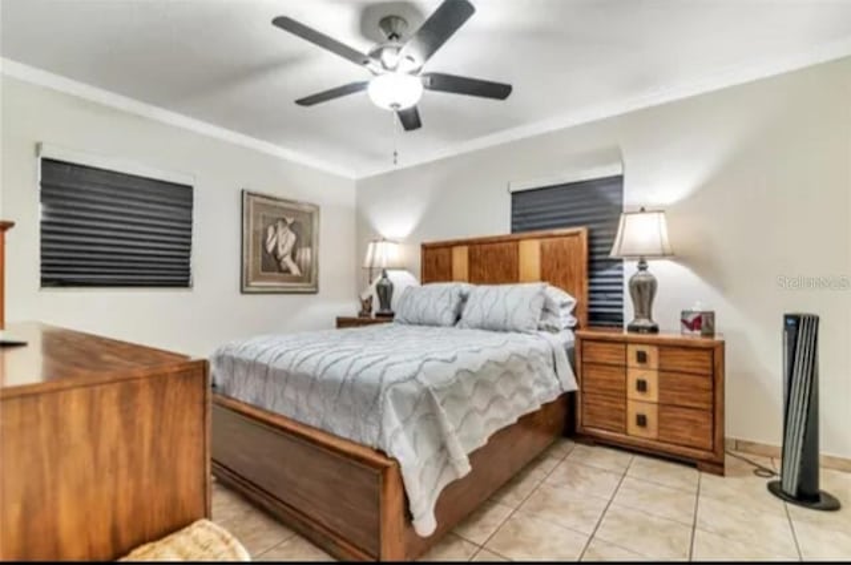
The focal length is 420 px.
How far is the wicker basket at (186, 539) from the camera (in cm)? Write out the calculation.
Edges: (117, 559), (251, 558)
Real size ≈ 27.1 cm
Apparent size = √((251 - 117)² + (559 - 558)²) = 134 px
Depth = focal length · real size / apparent size = 420 · 27.1 / 134 = 84.9 cm
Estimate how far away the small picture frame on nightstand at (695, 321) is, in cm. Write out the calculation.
Edges: (680, 322), (715, 322)
Real size ≈ 21.4 cm
Apparent size = 715 - 680 = 35 px
Depth = focal length · real size / apparent size = 420 · 21.4 / 35 = 256.8 cm
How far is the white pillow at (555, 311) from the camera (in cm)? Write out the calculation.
Edges: (556, 287), (556, 332)
Real size ≈ 33.4 cm
Apparent size = 332 - 287 = 45 px
Depth = focal length · real size / apparent size = 420 · 33.4 / 45 = 311.7 cm
